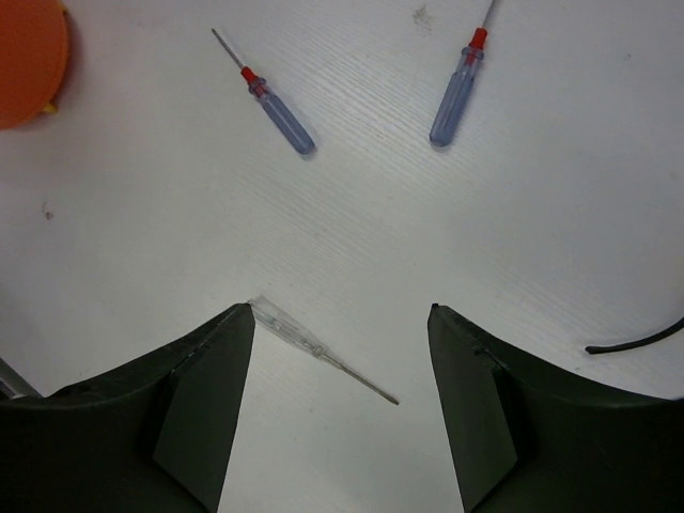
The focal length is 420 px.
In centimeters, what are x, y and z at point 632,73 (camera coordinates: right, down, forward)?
(19.5, -12.0, 27.6)

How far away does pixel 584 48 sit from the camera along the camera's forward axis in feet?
0.925

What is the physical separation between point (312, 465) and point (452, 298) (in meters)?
0.165

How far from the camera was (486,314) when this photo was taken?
294 mm

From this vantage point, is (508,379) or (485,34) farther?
(485,34)

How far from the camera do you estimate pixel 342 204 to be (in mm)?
316

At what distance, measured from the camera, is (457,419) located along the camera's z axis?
0.359ft

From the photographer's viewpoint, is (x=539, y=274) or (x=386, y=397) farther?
(x=386, y=397)

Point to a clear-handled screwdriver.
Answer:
(321, 350)

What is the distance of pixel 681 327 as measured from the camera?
0.869 ft

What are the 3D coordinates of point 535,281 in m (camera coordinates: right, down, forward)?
(0.136, 0.018, 0.288)

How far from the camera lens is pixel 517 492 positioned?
0.236 ft

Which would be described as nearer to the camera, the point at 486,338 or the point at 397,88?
the point at 486,338

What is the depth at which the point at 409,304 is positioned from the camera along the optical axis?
12.02 inches

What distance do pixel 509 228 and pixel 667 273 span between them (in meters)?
0.102

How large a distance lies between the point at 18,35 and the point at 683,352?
1.676ft

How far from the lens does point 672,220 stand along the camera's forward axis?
27.0 centimetres

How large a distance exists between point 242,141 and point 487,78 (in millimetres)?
189
